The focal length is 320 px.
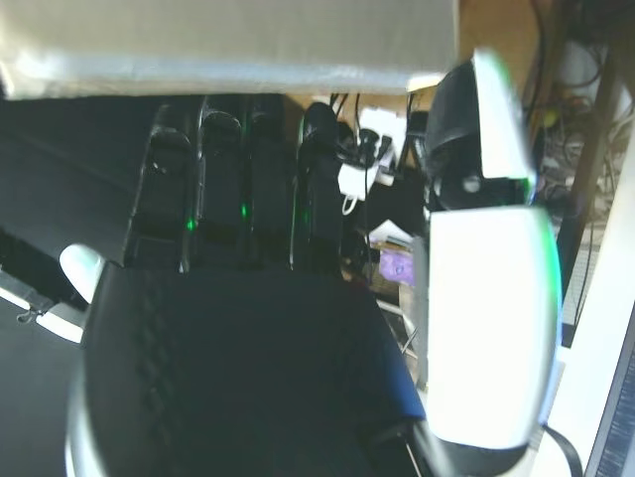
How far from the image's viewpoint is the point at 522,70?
417mm

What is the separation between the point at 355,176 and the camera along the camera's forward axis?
0.662 m

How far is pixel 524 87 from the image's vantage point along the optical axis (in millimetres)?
418

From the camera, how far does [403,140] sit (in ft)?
1.831

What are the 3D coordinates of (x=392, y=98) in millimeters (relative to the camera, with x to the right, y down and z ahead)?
(125, -267, 528)

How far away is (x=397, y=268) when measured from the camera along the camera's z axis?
0.864 meters

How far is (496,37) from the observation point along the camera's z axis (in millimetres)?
427

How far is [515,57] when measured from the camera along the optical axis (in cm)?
41.8

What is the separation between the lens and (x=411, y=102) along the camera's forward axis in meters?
0.507

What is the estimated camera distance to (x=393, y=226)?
749 millimetres
